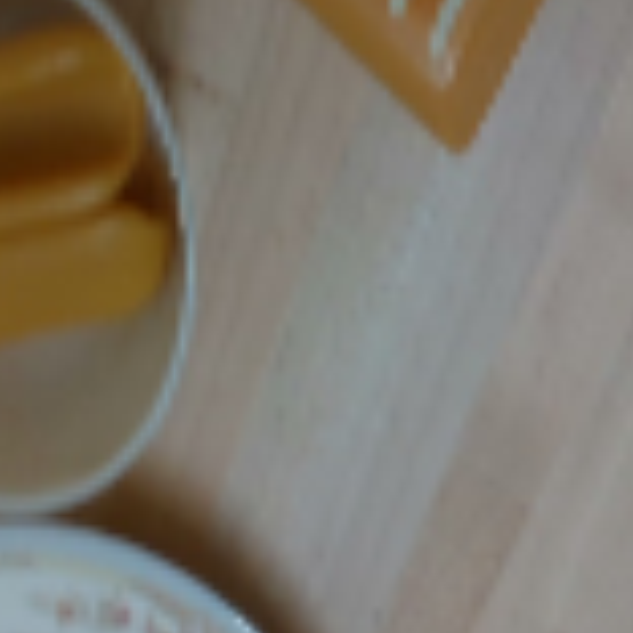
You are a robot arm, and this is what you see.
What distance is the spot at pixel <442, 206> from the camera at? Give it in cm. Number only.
32.3
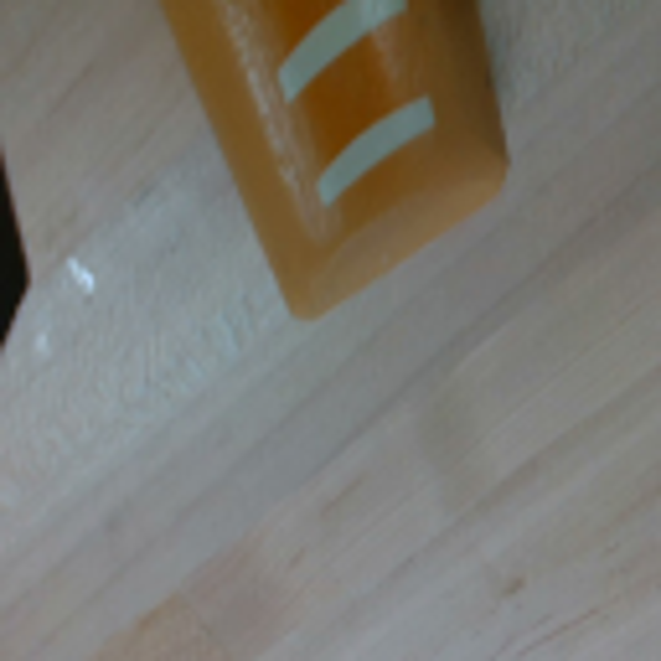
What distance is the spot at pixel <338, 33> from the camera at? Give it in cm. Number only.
10.5
